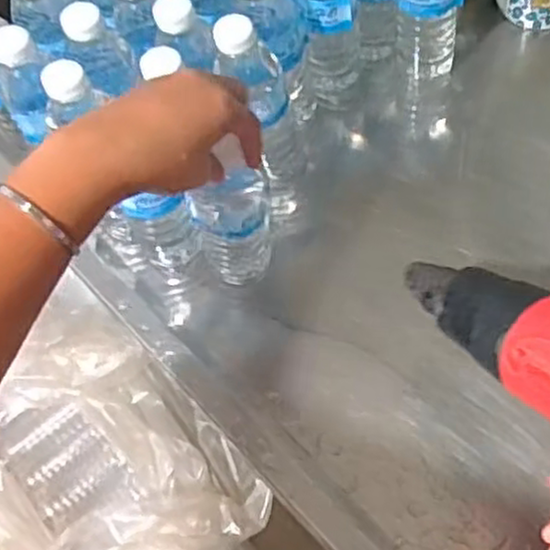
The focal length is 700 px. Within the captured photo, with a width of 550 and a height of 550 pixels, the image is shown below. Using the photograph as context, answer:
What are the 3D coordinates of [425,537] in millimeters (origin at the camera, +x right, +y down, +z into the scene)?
(114, 199, 507)

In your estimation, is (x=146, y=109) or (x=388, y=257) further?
(x=388, y=257)

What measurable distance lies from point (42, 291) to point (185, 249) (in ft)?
0.915

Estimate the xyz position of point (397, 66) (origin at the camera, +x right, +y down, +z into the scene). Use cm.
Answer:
(13.0, -21.4, 74.3)

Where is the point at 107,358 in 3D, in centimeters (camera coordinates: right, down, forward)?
(-22.1, 11.6, 97.3)

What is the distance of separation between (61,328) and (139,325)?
32.4 cm

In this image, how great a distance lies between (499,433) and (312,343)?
178 millimetres

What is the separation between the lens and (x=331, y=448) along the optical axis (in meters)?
0.557

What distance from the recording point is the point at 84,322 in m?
0.950

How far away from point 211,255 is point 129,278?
0.271 ft

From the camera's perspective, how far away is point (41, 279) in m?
0.388

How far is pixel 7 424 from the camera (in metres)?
1.109

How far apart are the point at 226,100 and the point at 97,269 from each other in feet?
0.926

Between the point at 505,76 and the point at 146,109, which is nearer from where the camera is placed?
the point at 146,109

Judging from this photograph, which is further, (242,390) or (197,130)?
(242,390)

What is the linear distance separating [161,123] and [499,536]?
1.237 feet

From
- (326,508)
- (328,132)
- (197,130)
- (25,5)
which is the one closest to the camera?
(197,130)

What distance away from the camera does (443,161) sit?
0.782 meters

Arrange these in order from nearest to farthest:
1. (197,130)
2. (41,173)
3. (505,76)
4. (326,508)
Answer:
(41,173)
(197,130)
(326,508)
(505,76)

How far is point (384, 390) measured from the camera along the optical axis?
0.587 m

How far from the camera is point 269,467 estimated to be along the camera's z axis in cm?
54.6

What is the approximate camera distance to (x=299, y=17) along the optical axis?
2.114 feet

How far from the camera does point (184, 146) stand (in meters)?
0.427
